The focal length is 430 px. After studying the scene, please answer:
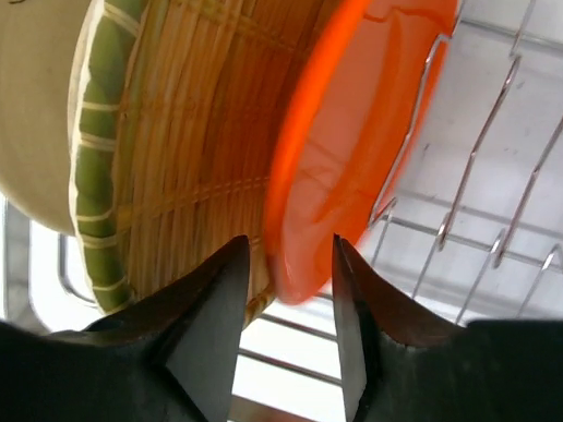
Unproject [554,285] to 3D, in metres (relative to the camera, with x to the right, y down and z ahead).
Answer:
(0.170, 0.046, 0.257)

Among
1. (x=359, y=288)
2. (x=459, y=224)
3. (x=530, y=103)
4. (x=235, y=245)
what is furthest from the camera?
(x=459, y=224)

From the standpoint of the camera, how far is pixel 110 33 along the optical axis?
76 mm

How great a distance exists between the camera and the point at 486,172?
241mm

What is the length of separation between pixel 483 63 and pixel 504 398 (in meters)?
0.231

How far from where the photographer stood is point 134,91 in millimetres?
91

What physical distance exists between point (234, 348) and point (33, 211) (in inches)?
3.38

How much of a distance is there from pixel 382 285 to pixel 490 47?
0.180 metres

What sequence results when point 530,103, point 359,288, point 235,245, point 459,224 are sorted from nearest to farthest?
1. point 359,288
2. point 235,245
3. point 530,103
4. point 459,224

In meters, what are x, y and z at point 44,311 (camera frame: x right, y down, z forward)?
(-0.187, 0.079, 0.350)

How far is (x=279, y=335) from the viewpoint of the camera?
31.3cm

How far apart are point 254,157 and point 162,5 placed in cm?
7.5

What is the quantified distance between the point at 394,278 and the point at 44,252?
0.835ft

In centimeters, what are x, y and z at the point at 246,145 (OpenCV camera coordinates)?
(-1.2, -2.3, 15.2)

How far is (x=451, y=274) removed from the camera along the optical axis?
0.880 ft

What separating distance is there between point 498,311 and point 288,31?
0.225m

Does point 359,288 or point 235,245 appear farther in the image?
point 235,245

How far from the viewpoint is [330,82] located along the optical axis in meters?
0.112

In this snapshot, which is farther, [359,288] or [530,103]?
[530,103]

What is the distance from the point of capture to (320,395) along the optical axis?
32.6 centimetres

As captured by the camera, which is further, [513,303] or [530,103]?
[513,303]

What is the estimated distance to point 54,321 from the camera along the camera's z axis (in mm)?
352

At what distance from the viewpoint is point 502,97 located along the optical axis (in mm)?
222
